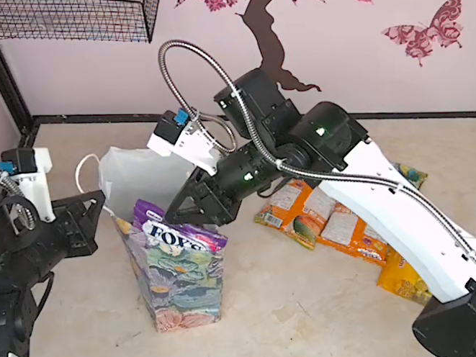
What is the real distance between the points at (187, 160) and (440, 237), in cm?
29.6
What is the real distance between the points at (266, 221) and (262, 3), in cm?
44.3
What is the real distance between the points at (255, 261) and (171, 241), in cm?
31.9
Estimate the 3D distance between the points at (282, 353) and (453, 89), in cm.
74.6
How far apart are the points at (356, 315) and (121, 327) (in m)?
0.415
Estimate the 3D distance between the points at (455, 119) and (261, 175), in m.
0.790
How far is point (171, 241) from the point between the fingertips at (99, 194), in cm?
11.9
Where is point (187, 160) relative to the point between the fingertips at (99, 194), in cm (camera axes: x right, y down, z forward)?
13.2, -4.5, -8.8
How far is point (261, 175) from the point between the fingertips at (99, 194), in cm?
23.8
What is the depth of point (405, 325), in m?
0.917
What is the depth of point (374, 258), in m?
0.976
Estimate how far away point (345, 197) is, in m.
0.548
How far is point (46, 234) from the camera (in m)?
0.599
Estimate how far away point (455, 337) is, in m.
0.535
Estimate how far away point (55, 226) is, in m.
0.614
